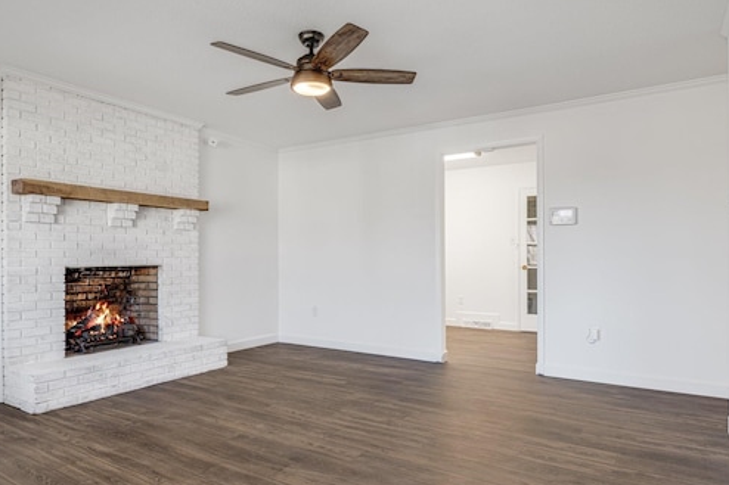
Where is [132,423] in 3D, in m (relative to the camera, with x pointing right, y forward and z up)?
(-1.60, 3.24, -1.25)

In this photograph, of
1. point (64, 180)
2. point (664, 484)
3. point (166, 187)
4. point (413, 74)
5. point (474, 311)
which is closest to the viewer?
point (664, 484)

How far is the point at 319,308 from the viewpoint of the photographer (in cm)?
614

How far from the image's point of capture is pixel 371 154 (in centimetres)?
580

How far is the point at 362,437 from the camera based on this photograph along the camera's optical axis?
304 centimetres

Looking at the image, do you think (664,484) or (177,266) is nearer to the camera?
(664,484)

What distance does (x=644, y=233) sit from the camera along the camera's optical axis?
4309mm

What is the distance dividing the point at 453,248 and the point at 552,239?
3.74 m

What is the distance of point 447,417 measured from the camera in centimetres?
342

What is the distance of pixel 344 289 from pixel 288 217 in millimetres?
1301

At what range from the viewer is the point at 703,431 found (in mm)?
3185

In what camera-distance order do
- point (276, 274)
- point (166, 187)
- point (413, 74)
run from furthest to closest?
point (276, 274)
point (166, 187)
point (413, 74)

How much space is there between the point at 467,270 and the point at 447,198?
130 cm

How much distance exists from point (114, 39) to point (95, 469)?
268 centimetres

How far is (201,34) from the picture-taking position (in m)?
3.18

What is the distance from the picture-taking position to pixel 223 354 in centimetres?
491

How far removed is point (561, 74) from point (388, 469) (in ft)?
10.6

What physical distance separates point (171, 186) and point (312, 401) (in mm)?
2696

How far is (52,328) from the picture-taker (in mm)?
3929

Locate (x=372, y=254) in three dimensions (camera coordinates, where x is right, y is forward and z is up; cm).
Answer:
(9, 577, -15)

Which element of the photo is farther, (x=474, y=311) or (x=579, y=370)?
(x=474, y=311)

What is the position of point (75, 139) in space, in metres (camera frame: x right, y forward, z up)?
(-2.50, 4.17, 0.89)

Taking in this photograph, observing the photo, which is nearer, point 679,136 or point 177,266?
point 679,136
